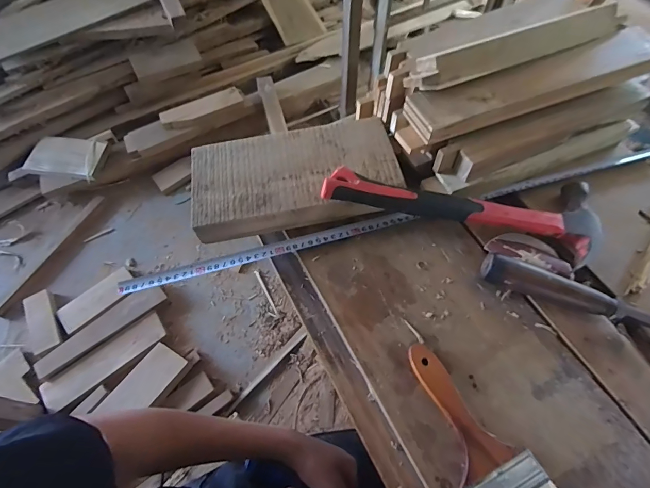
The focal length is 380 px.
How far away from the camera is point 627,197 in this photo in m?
0.512

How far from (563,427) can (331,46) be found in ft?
6.472

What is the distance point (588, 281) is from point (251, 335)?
3.519 feet

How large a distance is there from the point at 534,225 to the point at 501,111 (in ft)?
0.455

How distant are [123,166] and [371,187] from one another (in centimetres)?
153.6

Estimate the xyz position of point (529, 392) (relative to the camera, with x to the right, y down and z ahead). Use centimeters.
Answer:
(20.5, 15.0, 39.1)

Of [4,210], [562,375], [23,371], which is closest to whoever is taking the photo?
[562,375]

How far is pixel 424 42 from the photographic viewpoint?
49.9 cm

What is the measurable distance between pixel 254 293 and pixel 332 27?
160.6 cm

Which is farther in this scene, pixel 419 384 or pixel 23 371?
pixel 23 371

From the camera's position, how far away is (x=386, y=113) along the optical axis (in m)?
0.509

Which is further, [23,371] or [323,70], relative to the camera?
[323,70]

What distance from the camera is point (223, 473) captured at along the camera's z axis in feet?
1.635

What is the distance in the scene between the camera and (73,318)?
4.372 feet

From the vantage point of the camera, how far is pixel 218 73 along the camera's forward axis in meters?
1.916

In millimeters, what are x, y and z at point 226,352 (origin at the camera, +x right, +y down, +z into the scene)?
(-345, 375, 1292)

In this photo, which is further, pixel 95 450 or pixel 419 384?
pixel 419 384

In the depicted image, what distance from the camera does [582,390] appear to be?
391 millimetres

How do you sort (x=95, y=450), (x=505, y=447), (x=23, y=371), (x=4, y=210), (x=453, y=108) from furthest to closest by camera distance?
(x=4, y=210), (x=23, y=371), (x=453, y=108), (x=505, y=447), (x=95, y=450)

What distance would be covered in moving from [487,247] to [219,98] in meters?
1.500

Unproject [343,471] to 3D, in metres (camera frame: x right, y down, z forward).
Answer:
(0.022, 0.285, 0.474)

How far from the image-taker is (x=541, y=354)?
0.408m

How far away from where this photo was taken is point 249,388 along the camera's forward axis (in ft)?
4.000
